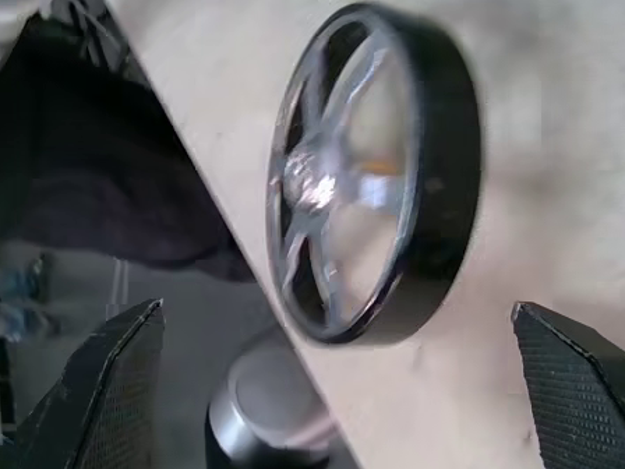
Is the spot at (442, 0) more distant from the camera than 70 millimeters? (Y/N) Y
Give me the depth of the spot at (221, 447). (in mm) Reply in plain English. In this image, the depth of the spot at (221, 447) is roughly 368 millimeters.
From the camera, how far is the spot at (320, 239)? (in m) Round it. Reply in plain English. The z-distance from the camera to the spot at (320, 239) is 0.15 meters.
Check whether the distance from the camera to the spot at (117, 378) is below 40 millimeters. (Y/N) N
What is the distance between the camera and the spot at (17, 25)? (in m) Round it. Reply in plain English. Along the camera's viewing axis, the spot at (17, 25) is 0.25 meters out.
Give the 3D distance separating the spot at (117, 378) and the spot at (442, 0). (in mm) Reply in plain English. The distance from the spot at (117, 378) to the spot at (442, 0) is 123 millimeters.
